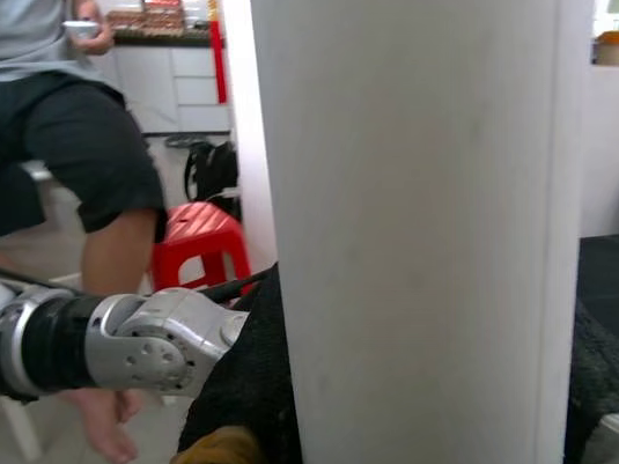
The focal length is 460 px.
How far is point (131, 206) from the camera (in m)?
0.959
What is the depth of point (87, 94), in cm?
94.9
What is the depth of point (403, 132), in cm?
5.5
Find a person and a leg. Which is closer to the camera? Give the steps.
Person: pixel (74, 122), depth ~ 92.9 cm
Leg: pixel (421, 251), depth ~ 5.7 cm
Depths: 5.7 < 92.9
Answer: leg
